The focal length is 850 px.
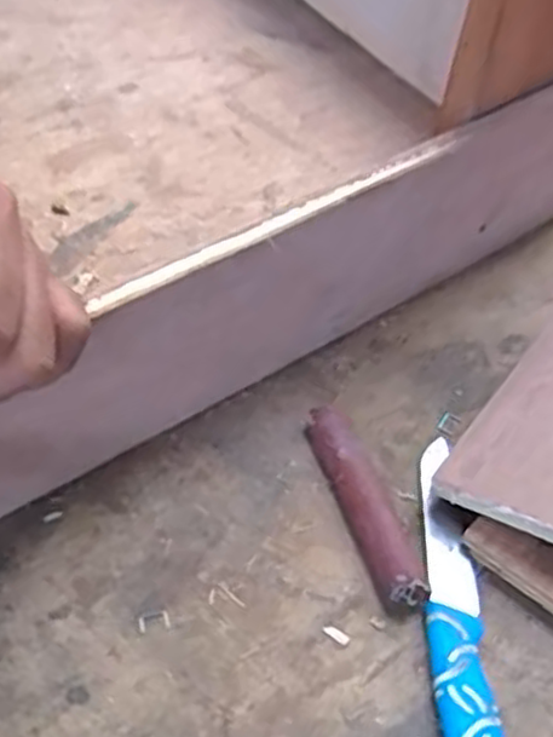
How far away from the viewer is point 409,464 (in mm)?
401

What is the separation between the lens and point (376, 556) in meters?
0.357

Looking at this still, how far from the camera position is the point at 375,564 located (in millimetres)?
357

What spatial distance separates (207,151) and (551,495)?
0.310 m

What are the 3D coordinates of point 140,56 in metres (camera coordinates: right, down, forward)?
(-0.091, -0.205, 0.604)

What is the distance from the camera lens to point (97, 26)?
2.053 ft

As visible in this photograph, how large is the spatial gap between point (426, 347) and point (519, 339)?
0.165 ft

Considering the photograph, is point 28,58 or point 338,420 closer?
point 338,420

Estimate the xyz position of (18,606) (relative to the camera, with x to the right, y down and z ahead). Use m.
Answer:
(-0.106, 0.099, 0.342)

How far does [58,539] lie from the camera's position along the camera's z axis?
1.194ft

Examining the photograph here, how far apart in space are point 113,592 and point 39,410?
0.081 meters

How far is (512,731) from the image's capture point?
318mm

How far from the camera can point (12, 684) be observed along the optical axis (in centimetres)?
32.1

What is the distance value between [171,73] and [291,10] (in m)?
0.121

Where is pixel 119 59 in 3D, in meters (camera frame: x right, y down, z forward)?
(-0.105, -0.201, 0.599)

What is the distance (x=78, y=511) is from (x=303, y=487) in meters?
0.101

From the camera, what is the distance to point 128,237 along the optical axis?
48.9 centimetres

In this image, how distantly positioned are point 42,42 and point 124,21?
59 mm

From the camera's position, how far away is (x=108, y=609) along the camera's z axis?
34.3 centimetres
